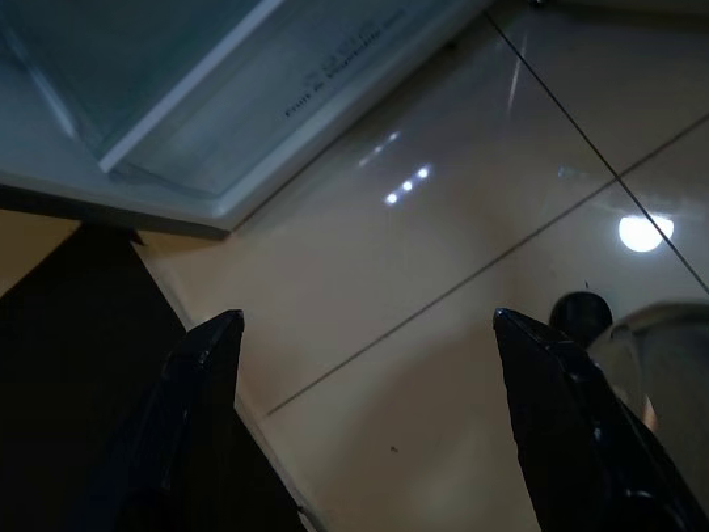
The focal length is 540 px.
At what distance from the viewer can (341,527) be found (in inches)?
25.19

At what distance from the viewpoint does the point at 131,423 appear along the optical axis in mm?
71

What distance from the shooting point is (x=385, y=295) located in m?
0.641

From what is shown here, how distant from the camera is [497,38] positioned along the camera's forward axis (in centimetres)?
61.0

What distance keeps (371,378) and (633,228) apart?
33.6 cm

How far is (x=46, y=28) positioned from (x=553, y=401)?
464 millimetres

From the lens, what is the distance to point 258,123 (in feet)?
1.716

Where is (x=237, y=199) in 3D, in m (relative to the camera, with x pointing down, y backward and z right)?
(-0.075, -0.607, -0.132)

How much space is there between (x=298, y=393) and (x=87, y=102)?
1.296 ft

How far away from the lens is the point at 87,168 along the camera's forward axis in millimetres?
413

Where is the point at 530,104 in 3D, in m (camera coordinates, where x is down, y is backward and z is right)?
(-0.180, -0.606, 0.195)

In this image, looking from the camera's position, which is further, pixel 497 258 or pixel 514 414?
pixel 497 258

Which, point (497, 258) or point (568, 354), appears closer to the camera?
point (568, 354)

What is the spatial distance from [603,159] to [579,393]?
58.3cm

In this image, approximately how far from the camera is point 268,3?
0.370 meters

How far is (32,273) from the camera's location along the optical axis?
731 mm

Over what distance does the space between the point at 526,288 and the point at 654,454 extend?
1.836 ft

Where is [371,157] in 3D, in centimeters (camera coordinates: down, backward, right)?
(-12.8, -64.1, 2.0)

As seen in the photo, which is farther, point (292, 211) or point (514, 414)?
point (292, 211)

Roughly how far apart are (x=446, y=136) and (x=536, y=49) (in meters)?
0.134

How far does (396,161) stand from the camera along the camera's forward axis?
2.083 ft
